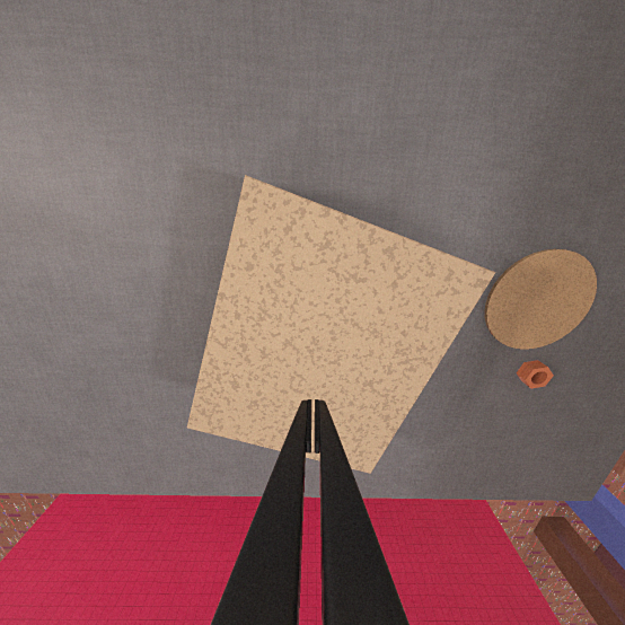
> Give the depth of the coaster at (540,298) relative to the camera. (Unit: cm)
26 cm
> The box at (325,324) nearer to the lens than the nut at (538,378)? Answer yes or no.
yes
> What's the camera's distance to pixel (545,276)? (Unit: cm)
25 cm
> In terms of distance to the camera, which is greater: pixel (9,410) or pixel (389,296)?
pixel (9,410)
> Work out whether pixel (204,76) or pixel (517,467) is the more distant one.
pixel (517,467)
> Tell me how far it is between the coaster at (540,298) and the nut at (538,378). (Unit: cm)
10 cm
